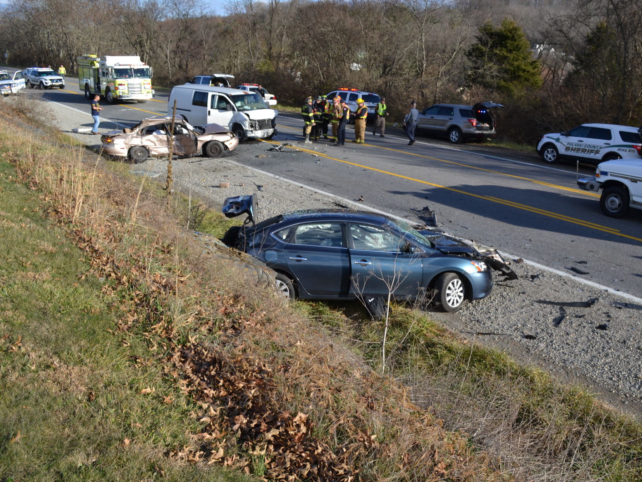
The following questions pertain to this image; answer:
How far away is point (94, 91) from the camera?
37085mm

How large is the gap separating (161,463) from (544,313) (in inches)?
235

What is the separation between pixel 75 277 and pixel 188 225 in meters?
3.10

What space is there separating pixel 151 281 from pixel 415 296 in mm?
3557

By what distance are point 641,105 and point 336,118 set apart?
42.6 ft

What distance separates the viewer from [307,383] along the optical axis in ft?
16.2

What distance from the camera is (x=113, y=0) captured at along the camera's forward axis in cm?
7121

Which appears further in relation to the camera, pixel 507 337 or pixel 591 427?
pixel 507 337

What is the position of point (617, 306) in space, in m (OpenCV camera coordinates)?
(4.39, 0.98, 8.16)

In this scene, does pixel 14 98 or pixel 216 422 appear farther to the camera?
pixel 14 98

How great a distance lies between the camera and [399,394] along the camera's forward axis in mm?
5105

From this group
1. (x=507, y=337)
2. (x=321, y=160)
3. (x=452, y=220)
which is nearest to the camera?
(x=507, y=337)

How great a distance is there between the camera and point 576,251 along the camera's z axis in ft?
34.5

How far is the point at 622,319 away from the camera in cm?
780

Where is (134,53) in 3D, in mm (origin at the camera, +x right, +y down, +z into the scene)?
(-20167, -20348, 62714)

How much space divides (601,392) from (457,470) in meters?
2.94

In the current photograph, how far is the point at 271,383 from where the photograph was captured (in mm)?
5014

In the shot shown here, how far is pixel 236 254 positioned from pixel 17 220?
10.5ft

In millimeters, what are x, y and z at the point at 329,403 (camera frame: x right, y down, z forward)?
(77, 1366, 4767)

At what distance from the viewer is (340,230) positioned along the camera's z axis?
800 centimetres

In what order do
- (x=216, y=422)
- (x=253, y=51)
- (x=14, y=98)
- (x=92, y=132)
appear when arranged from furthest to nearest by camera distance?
(x=253, y=51)
(x=14, y=98)
(x=92, y=132)
(x=216, y=422)

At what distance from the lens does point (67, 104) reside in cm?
3441

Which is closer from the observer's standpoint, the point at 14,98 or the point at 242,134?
the point at 242,134
